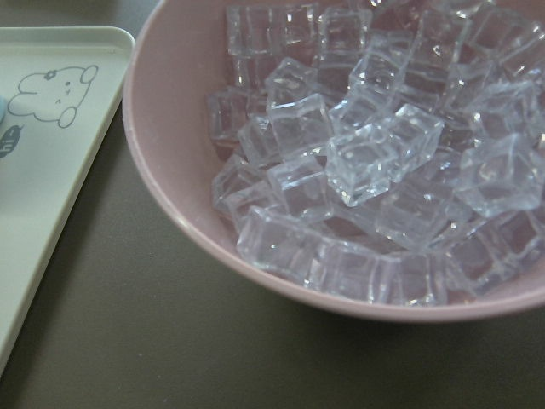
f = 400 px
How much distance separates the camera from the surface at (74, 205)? 24.7 cm
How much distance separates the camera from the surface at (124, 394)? 19.2 cm
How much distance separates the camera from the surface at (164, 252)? 22.4 cm
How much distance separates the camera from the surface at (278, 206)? 16.6 cm
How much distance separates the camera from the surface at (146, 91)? 16.0 cm
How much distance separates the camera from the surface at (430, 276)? 14.6 cm
